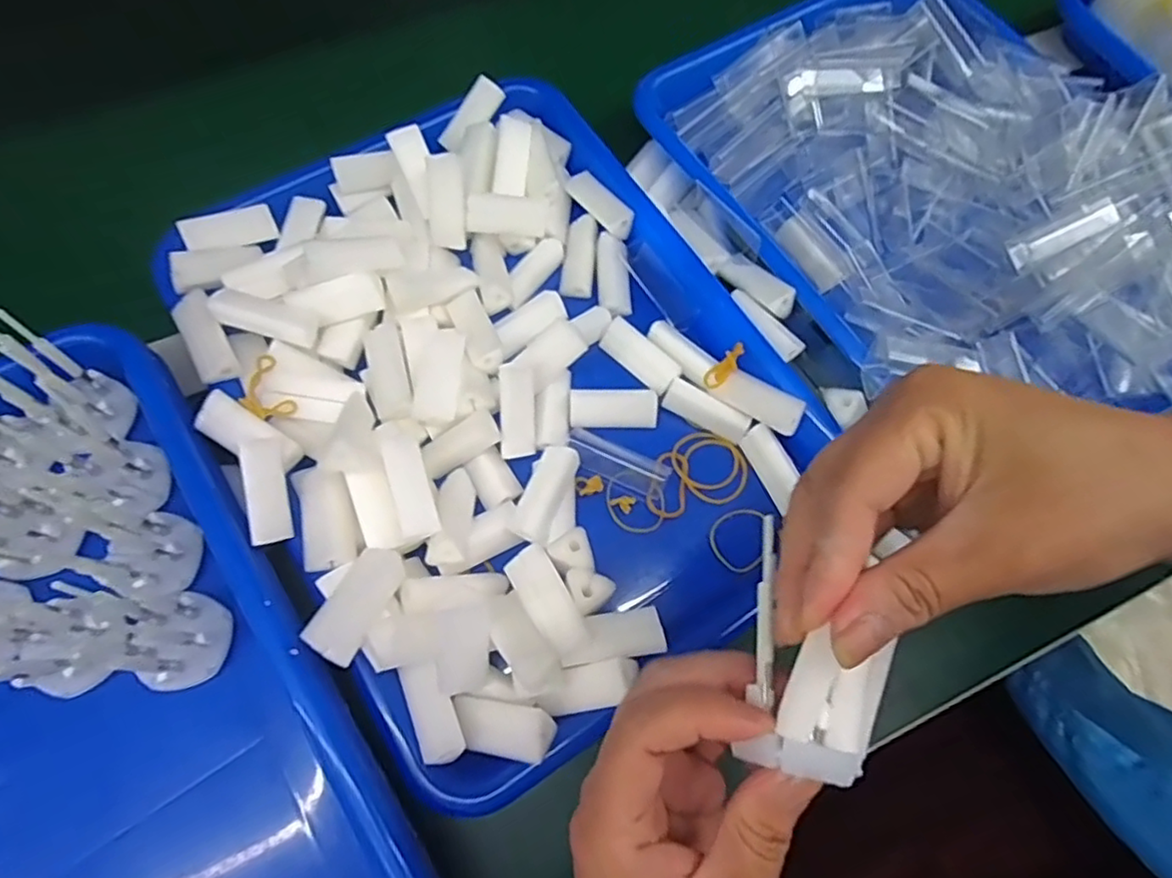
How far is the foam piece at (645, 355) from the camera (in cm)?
34.9
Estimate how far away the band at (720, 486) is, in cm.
33.5
